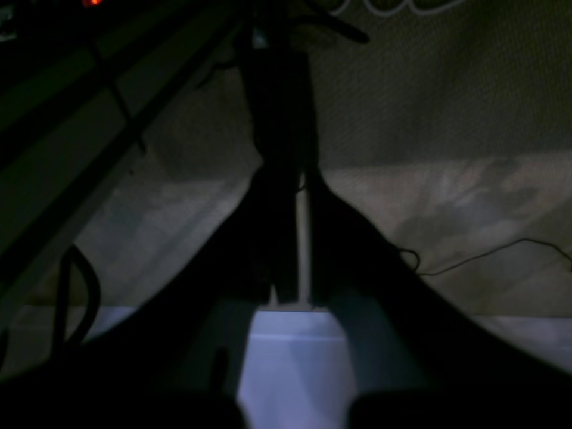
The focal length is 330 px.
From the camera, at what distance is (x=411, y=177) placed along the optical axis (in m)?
0.709

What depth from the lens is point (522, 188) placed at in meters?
0.694

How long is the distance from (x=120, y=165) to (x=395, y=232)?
764 millimetres

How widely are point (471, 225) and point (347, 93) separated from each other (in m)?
0.466

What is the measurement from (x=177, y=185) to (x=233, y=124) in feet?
0.784

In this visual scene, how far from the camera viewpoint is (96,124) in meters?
0.155

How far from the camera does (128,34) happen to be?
0.172 m

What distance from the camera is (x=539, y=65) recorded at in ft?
1.732

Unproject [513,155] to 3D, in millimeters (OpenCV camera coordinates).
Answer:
(463, -120, 643)

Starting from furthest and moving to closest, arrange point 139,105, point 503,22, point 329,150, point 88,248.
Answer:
point 88,248 > point 329,150 > point 503,22 > point 139,105

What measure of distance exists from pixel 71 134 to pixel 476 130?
2.218 ft

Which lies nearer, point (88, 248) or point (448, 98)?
point (448, 98)

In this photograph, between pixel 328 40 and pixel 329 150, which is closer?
pixel 328 40

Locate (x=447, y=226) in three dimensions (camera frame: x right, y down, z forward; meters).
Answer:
(0.403, 0.029, 0.796)

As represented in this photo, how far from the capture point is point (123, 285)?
1174 mm

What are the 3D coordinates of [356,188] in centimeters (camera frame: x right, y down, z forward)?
(16.2, -6.0, 74.8)

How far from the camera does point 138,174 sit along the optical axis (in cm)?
80.5

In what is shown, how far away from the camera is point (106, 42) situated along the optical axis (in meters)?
0.159

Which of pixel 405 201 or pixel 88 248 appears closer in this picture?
pixel 405 201

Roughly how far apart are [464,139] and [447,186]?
0.394 ft

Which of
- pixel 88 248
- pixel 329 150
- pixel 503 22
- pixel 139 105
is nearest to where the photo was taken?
pixel 139 105

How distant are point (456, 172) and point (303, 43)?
1.362 feet

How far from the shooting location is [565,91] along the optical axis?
0.550 metres
